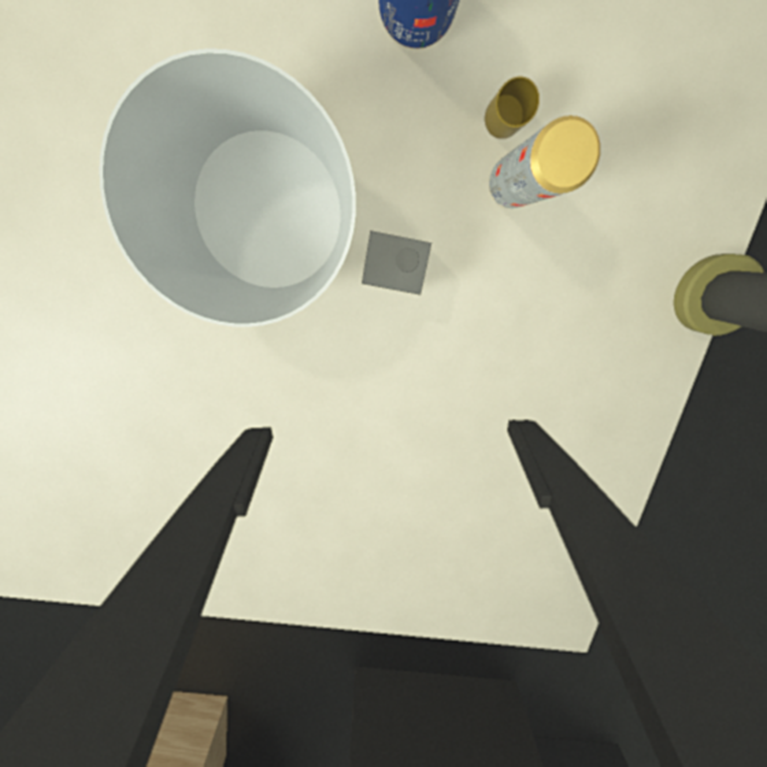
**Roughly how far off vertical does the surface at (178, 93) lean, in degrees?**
10

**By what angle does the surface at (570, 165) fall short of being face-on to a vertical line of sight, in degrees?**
0

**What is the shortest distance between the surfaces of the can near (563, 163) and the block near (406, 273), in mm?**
84

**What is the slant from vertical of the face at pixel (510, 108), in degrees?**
90

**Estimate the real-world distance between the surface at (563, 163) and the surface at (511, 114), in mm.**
149

